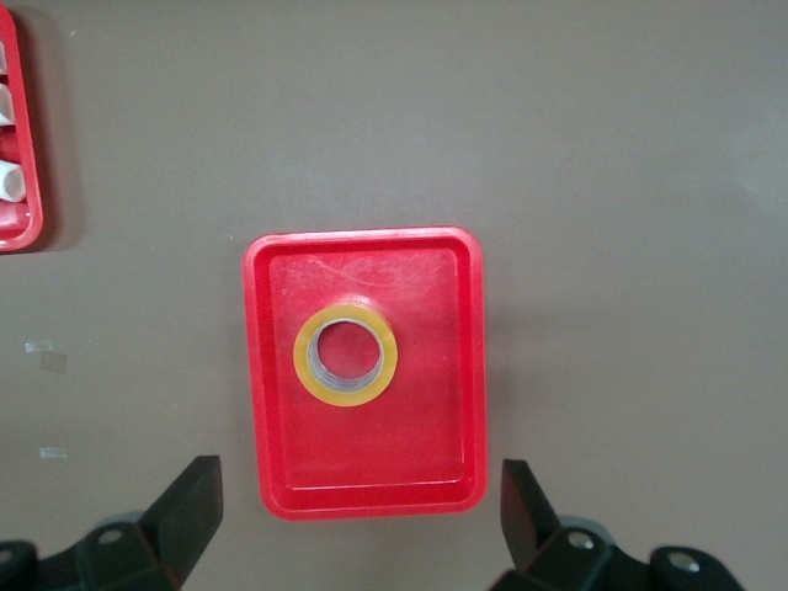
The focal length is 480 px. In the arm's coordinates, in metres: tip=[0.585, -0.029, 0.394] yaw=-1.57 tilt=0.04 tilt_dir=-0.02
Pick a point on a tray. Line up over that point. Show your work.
Tray: pixel (431, 431)
Where the gripper would land: (383, 329)
Gap right in the picture ~ 0.056 m
Gap up in the picture ~ -0.132 m
Picture right, in the arm's axes = (cos(yaw), sin(yaw)) = (cos(-1.57), sin(-1.57)) = (0.001, -1.000)
Picture up, in the arm's axes = (-sin(yaw), cos(yaw)) = (1.000, 0.001)
Move = gap right * picture right + gap up * picture up = 0.056 * (0.001, -1.000) + (-0.132) * (1.000, 0.001) = (-0.132, -0.056) m
Goal = tip + move = (0.585, -0.029) + (-0.132, -0.056) = (0.453, -0.085) m
Distance to move = sqrt((-0.132)**2 + (-0.056)**2) = 0.143 m
Lined up before moving (within 0.02 m)? 0.143 >= 0.02, so no
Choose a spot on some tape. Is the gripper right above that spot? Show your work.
Tape: pixel (304, 369)
Where the gripper would land: (383, 329)
Gap right in the picture ~ -0.086 m
Gap up in the picture ~ -0.043 m
Picture right, in the arm's axes = (cos(yaw), sin(yaw)) = (cos(-1.57), sin(-1.57)) = (0.001, -1.000)
Picture up, in the arm's axes = (-sin(yaw), cos(yaw)) = (1.000, 0.001)
Move = gap right * picture right + gap up * picture up = -0.086 * (0.001, -1.000) + (-0.043) * (1.000, 0.001) = (-0.043, 0.086) m
Goal = tip + move = (0.585, -0.029) + (-0.043, 0.086) = (0.542, 0.057) m
Distance to move = sqrt((-0.043)**2 + 0.086**2) = 0.096 m
Lined up (within 0.02 m)? 0.096 >= 0.02, so no
